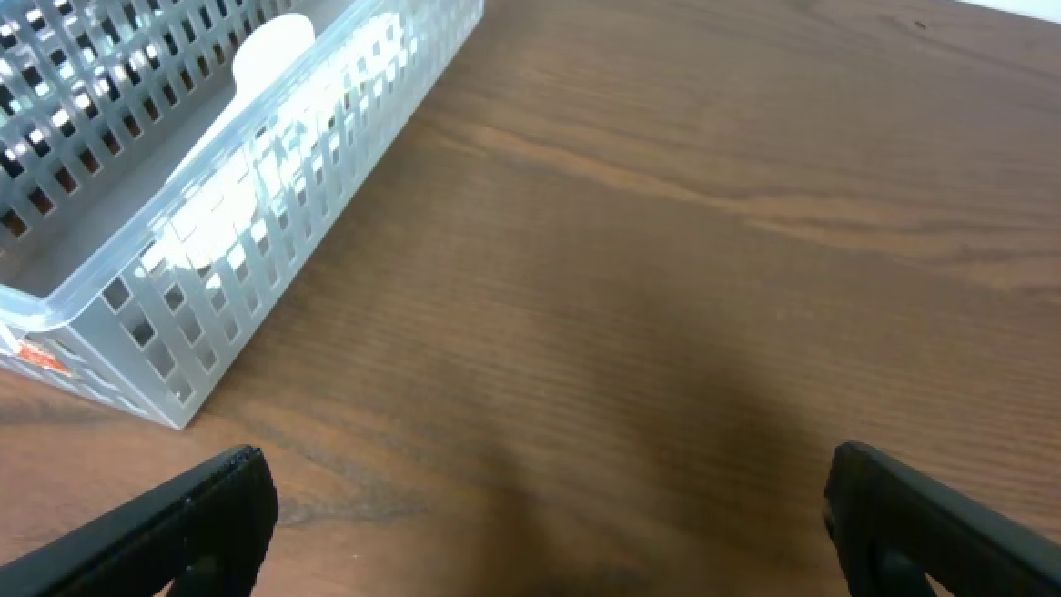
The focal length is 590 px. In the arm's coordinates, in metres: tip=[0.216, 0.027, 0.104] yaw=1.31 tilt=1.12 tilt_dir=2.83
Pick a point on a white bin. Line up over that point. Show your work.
White bin: at (133, 261)
Where the gripper would land: below the picture
Error right in the picture ~ -0.106 m
Error up in the picture ~ 0.069 m
Picture right, in the arm's axes = (cos(yaw), sin(yaw)) = (cos(1.31), sin(1.31)) = (0.258, 0.966)
Picture up, in the arm's axes = (-sin(yaw), cos(yaw)) = (-0.966, 0.258)
Move = error right * picture right + error up * picture up = -0.106 * (0.258, 0.966) + 0.069 * (-0.966, 0.258) = (-0.094, -0.085) m
Goal = tip + move = (0.216, 0.027) + (-0.094, -0.085) = (0.122, -0.058) m
Length of the move = sqrt((-0.094)**2 + (-0.085)**2) = 0.127 m
Already lined up (within 0.02 m)? 0.127 >= 0.02, so no
